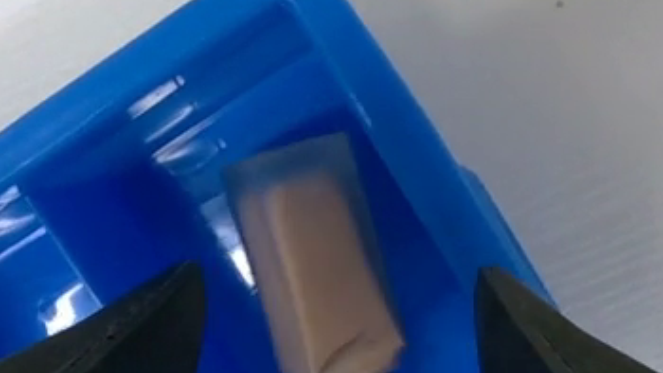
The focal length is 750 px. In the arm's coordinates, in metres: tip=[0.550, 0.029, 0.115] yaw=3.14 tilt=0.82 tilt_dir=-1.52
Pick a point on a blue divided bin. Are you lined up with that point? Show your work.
Blue divided bin: pixel (97, 192)
Spot straight below the gripper: (361, 240)
Error right in the picture ≈ -0.077 m
Error up in the picture ≈ 0.014 m
Picture right, in the arm's axes = (cos(yaw), sin(yaw)) = (cos(3.14), sin(3.14)) = (-1.000, 0.002)
Picture up, in the arm's axes = (-sin(yaw), cos(yaw)) = (-0.002, -1.000)
Move = error right · picture right + error up · picture up = -0.077 · (-1.000, 0.002) + 0.014 · (-0.002, -1.000) = (0.077, -0.014) m
Goal = tip + move = (0.550, 0.029) + (0.077, -0.014) = (0.627, 0.015) m
Length of the move = √(0.077² + (-0.014)²) = 0.078 m
Lined up (within 0.02 m)? 0.078 ≥ 0.02, so no
